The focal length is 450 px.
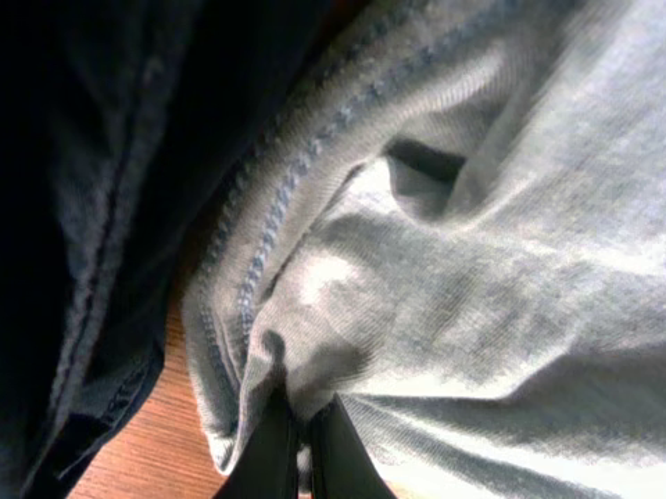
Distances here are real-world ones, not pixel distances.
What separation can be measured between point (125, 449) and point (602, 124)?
0.13m

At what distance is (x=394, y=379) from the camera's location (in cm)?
9.2

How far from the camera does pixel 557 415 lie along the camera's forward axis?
0.322ft

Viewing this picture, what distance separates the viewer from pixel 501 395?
0.10m

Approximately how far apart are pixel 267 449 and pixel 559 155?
6.6cm

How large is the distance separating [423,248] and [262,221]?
30mm

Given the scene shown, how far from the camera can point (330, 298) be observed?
0.281ft

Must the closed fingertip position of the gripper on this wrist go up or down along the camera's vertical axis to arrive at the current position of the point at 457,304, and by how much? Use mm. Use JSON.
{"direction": "up", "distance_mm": 23}

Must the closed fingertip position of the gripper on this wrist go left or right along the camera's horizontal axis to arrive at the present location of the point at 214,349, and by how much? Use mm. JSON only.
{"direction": "left", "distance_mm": 18}

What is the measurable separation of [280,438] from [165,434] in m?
0.05

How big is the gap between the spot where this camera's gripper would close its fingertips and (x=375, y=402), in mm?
15

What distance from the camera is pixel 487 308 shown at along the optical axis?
0.09m

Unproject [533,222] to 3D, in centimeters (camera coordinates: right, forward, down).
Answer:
(3.5, 8.2, -0.5)

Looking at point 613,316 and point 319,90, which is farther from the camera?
point 613,316

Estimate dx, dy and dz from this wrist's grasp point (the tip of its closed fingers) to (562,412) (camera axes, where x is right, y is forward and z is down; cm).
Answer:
(5.5, 0.3, 0.1)

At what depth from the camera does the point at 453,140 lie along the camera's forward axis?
0.252 feet

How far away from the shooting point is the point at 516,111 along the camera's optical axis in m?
0.07

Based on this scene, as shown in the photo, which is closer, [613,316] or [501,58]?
[501,58]

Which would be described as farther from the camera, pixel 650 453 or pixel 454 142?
pixel 650 453

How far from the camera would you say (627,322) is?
91mm

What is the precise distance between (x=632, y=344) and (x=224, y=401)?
0.09 m

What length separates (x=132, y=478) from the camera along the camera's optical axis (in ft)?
0.39

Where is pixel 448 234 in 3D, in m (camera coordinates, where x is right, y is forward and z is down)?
(0.021, 0.082, -0.003)

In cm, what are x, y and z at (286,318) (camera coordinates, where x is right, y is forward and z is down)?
(-0.9, 8.7, 1.3)
